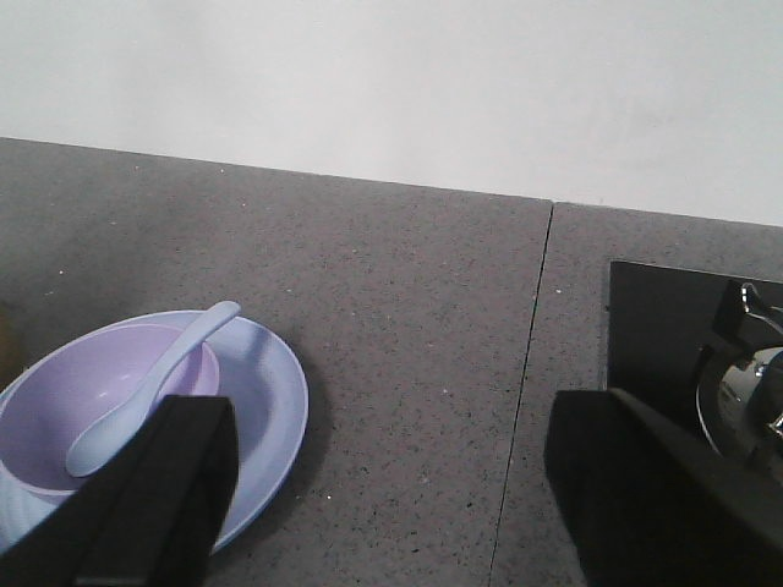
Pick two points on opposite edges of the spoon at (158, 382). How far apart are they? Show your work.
True span ≈ 15.5 cm
Edge pixels: (69, 472), (236, 304)
Apparent span = √((236 - 69)² + (472 - 304)²) = 237 px
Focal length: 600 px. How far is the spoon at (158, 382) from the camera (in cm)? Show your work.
Depth = focal length · true span / apparent span = 600 · 15.5 / 237 = 39.2 cm
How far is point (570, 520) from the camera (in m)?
0.103
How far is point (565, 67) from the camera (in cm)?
58.0
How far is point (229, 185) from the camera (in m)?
0.721
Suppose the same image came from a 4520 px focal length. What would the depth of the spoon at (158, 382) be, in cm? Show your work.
Depth = focal length · true span / apparent span = 4520 · 15.5 / 237 = 295.6 cm
